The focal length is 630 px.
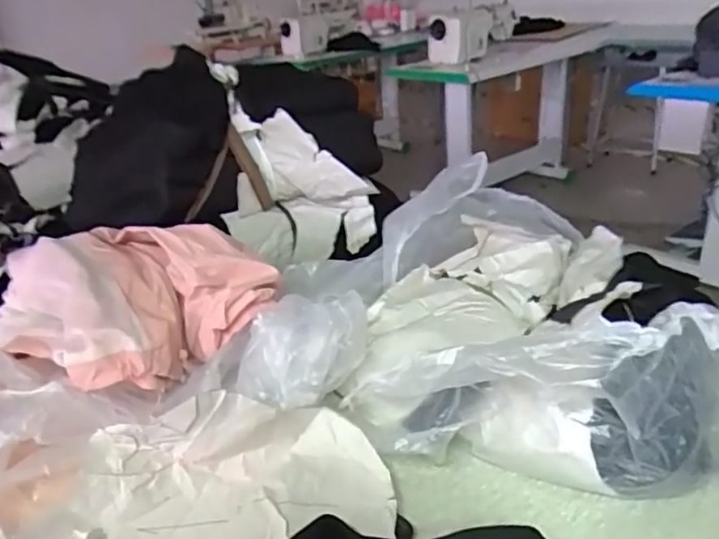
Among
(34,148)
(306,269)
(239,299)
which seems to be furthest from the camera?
(34,148)

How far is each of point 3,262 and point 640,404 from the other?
2.477ft

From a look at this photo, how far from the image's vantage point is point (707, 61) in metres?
2.159

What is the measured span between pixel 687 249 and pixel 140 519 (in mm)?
2524

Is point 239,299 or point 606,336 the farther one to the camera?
point 239,299

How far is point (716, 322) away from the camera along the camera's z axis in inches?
22.12

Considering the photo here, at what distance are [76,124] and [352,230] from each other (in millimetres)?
894

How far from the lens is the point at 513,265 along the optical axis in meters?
0.783

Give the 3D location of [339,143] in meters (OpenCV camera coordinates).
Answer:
(-0.035, -0.216, 1.078)

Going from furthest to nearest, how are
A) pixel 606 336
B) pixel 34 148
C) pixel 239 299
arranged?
pixel 34 148 → pixel 239 299 → pixel 606 336

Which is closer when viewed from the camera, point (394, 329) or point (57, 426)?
point (57, 426)

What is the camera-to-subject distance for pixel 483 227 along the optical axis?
2.718 feet

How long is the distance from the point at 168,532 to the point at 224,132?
0.565 m

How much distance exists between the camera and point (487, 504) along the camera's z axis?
57.1 cm

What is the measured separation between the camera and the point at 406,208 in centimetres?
80.3

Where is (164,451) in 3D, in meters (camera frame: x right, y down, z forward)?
(-0.179, 0.168, 0.568)

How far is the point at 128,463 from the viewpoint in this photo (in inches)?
21.62

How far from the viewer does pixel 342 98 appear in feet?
3.335

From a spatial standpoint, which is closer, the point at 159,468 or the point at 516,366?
the point at 516,366

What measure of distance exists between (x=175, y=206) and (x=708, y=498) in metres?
0.737

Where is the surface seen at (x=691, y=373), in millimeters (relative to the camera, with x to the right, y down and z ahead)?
(289, 91, 565)

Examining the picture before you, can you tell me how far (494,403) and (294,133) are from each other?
0.514m

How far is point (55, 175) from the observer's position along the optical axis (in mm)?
1343
